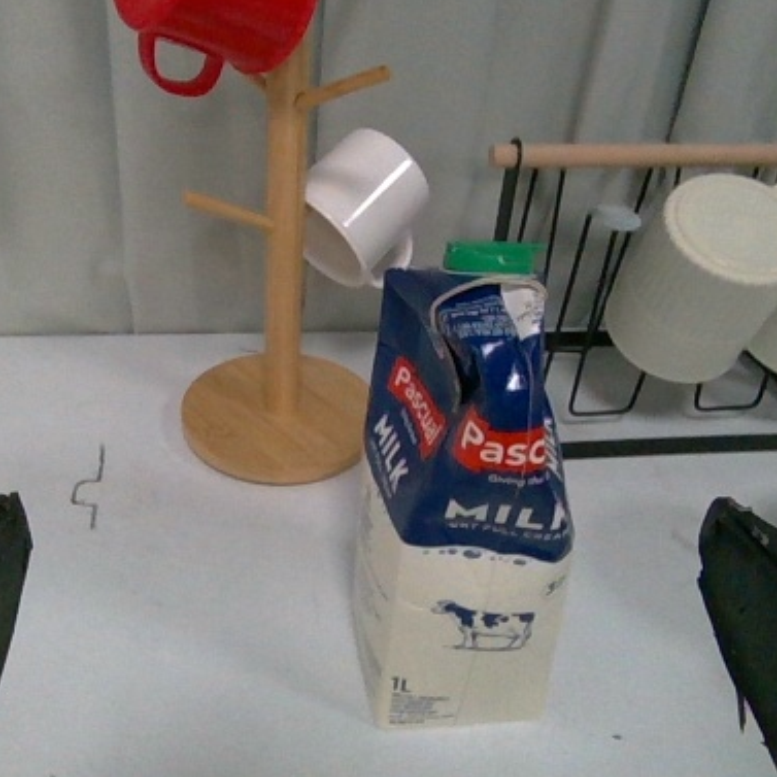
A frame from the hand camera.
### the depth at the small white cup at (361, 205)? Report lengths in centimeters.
approximately 45.2 cm

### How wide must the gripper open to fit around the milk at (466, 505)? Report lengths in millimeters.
approximately 79 mm

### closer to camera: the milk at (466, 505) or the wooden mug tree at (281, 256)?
the milk

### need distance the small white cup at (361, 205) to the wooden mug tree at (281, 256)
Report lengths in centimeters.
approximately 5.2 cm

